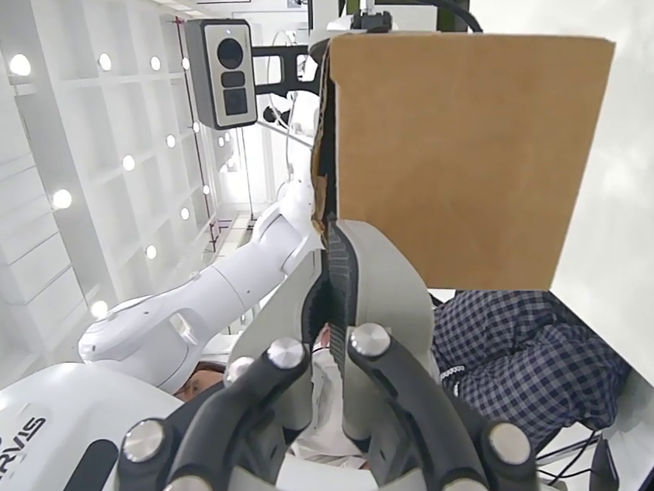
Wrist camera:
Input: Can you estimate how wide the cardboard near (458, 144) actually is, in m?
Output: 0.094 m
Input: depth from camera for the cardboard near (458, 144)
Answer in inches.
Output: 4.8 in
